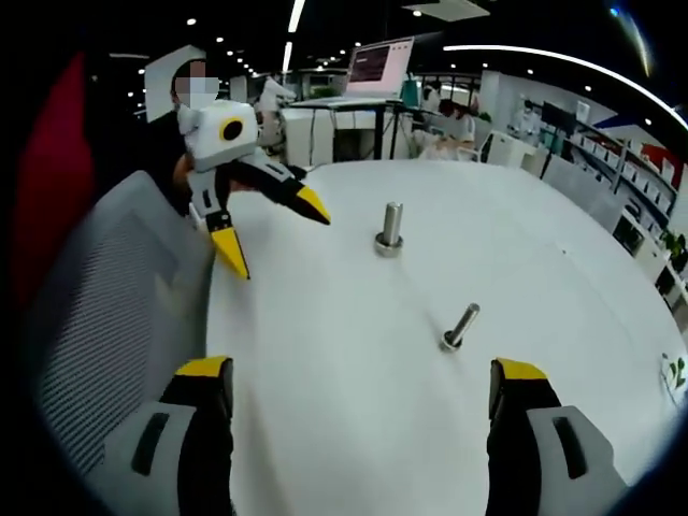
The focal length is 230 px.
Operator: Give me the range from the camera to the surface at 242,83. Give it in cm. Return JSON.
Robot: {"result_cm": 301.7}
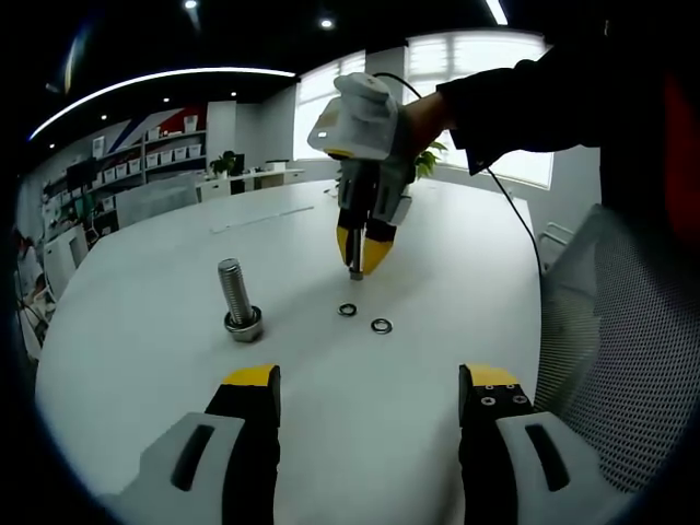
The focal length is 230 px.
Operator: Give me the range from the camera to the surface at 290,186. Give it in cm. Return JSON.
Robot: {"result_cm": 114.6}
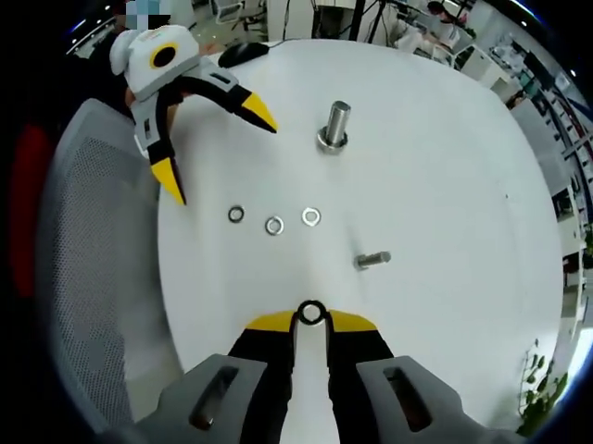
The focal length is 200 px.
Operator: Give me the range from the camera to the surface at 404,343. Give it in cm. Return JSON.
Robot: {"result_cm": 16.9}
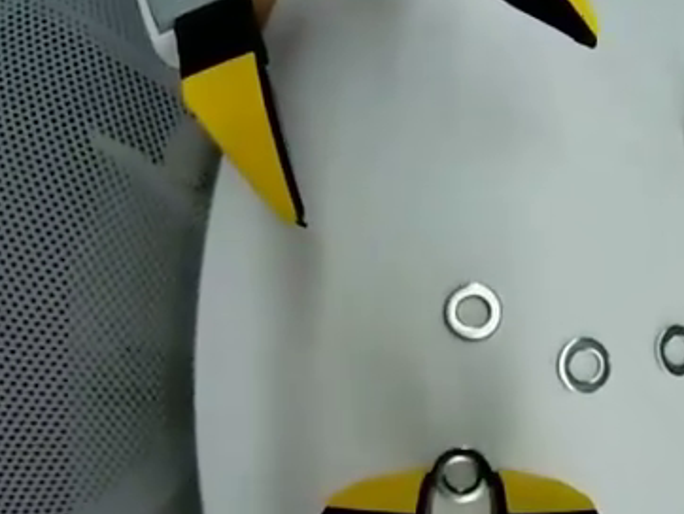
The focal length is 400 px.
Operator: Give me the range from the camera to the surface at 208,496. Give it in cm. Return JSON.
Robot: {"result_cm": 13.3}
